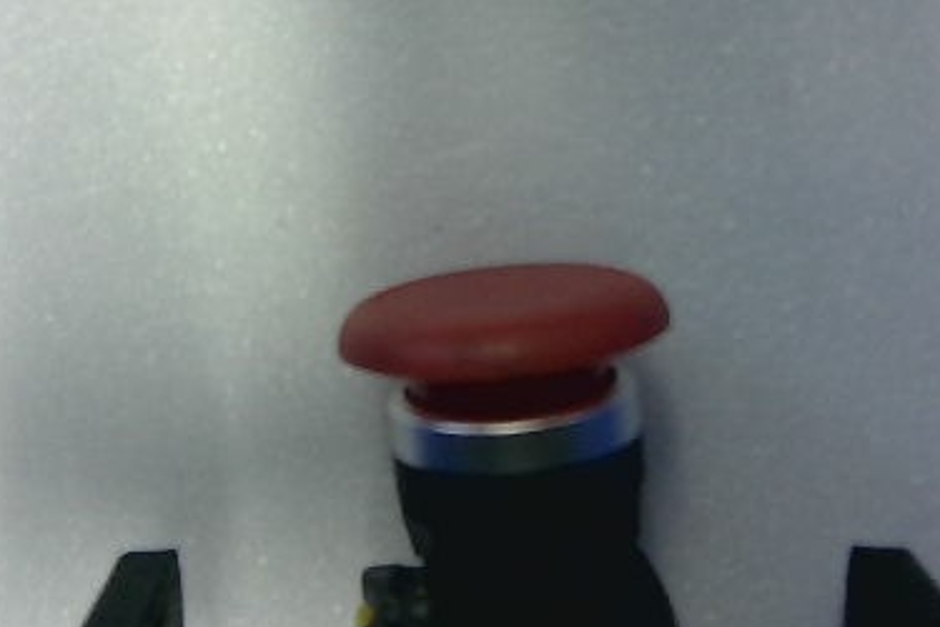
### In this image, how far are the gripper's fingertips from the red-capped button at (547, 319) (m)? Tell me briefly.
Measured at the fingertips, my distance to the red-capped button at (547, 319) is 0.053 metres.

